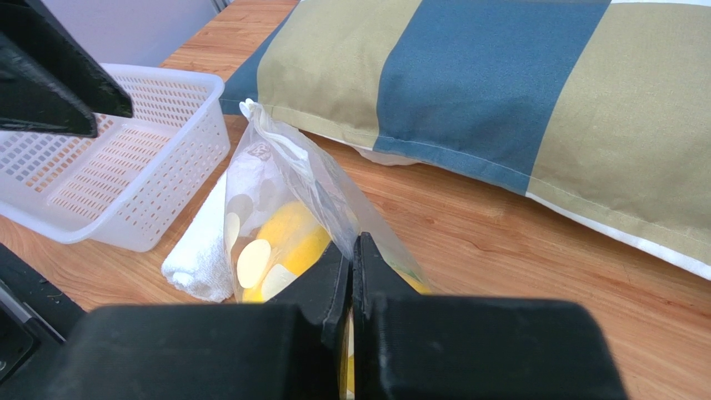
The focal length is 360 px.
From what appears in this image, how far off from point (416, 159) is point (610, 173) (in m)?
0.164

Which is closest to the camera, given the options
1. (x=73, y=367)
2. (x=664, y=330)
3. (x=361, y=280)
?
(x=73, y=367)

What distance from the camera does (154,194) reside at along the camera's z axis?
41.2cm

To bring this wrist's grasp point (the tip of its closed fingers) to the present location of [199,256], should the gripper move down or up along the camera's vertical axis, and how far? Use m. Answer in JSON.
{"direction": "down", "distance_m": 0.039}

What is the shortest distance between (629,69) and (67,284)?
2.090 ft

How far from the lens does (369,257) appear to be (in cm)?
11.0

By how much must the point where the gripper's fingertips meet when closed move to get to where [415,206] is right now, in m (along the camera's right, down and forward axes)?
(0.073, -0.008, 0.253)

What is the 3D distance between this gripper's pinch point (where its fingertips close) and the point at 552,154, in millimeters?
217

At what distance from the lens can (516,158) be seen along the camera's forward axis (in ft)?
1.018

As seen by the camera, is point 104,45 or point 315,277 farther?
point 104,45

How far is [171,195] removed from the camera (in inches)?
17.44

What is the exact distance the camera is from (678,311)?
0.284 m

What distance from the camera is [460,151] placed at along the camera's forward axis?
0.346 meters

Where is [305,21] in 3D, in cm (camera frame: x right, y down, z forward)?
(-5.6, -21.7, 43.7)

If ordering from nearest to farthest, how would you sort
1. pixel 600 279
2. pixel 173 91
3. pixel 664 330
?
1. pixel 664 330
2. pixel 600 279
3. pixel 173 91

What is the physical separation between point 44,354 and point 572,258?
1.869 ft

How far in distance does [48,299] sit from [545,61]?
24.30 inches

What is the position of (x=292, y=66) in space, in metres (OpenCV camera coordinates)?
(-0.071, -0.160, 0.434)

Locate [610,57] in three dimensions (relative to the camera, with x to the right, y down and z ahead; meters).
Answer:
(0.190, -0.103, 0.259)

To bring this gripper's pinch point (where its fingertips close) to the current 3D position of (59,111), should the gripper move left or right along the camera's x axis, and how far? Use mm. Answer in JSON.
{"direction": "left", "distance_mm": 135}

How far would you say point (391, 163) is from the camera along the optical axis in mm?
420

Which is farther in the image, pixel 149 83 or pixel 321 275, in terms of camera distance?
pixel 149 83

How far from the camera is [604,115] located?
0.837 ft

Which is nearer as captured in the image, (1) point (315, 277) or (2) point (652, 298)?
(1) point (315, 277)

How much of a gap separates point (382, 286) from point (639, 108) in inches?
10.31

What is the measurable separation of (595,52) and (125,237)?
483 mm

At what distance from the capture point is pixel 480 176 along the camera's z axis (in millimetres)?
337
